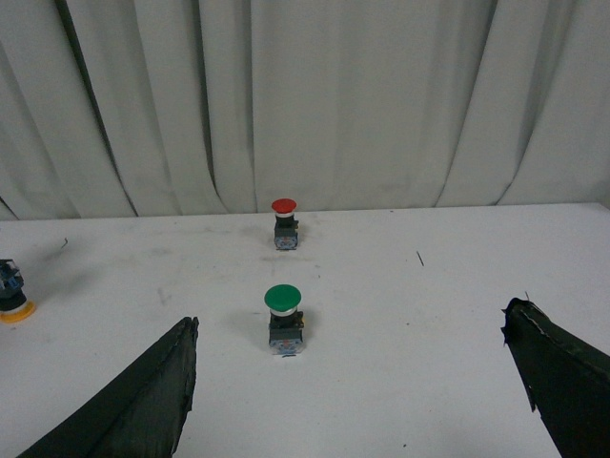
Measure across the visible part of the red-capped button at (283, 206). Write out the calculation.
True span ≈ 3.6 cm
Edge pixels: (272, 206), (295, 206)
Span in pixels = 295 − 272 = 23 px
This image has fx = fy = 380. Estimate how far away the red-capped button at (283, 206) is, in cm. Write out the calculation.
Distance = focal length × true span ÷ span in pixels = 380 × 3.6 ÷ 23 = 59.5 cm
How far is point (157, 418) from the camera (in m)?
0.079
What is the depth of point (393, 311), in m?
0.481
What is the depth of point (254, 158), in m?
0.639
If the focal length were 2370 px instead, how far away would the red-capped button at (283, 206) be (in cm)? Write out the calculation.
Distance = focal length × true span ÷ span in pixels = 2370 × 3.6 ÷ 23 = 371.0 cm
